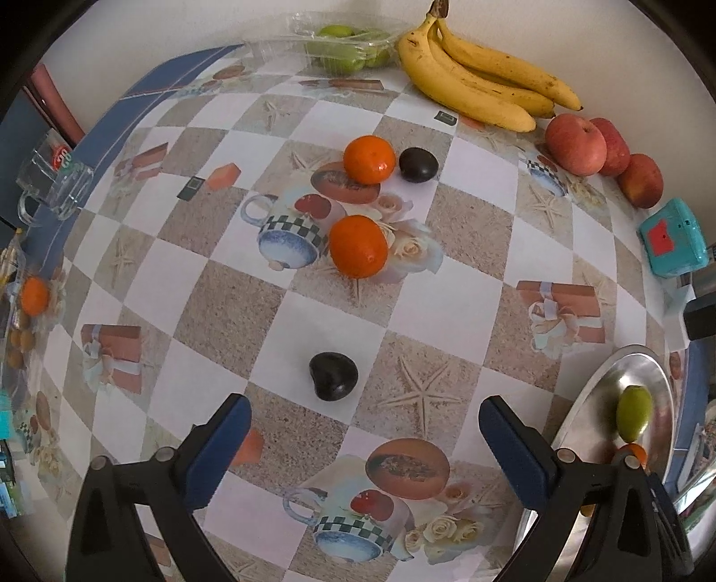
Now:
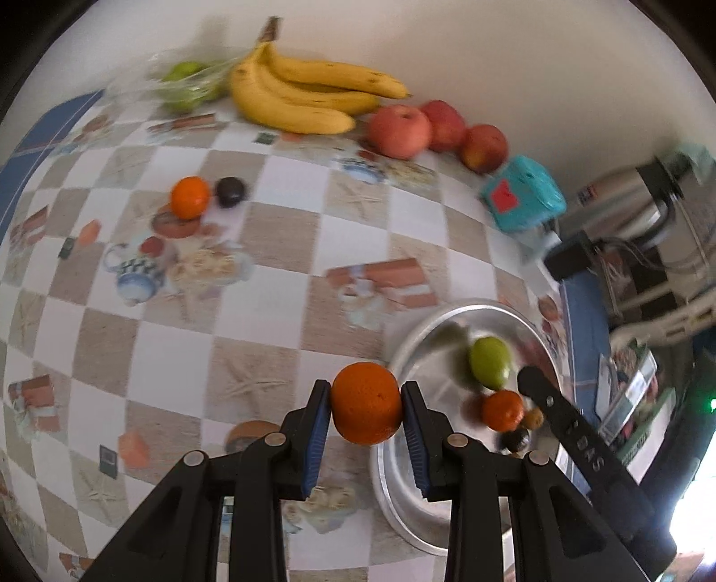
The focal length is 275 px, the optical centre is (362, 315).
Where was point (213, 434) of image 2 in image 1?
[356, 446]
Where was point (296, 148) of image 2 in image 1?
[480, 137]
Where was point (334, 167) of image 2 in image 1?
[521, 167]
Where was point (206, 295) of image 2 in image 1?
[384, 279]
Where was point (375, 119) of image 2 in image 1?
[557, 126]
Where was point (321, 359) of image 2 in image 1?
[501, 381]
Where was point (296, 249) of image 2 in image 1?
[490, 249]
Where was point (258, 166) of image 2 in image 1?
[443, 145]
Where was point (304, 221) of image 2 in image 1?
[497, 220]
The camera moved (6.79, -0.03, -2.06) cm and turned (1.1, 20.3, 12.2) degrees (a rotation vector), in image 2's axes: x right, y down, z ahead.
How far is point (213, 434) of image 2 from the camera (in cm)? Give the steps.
In image 1: (356, 446)
Lens distortion: too large to triangulate
Depth: about 16.1 cm
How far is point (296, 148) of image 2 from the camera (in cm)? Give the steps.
In image 1: (480, 137)
Lens distortion: too large to triangulate
Depth: about 25.0 cm
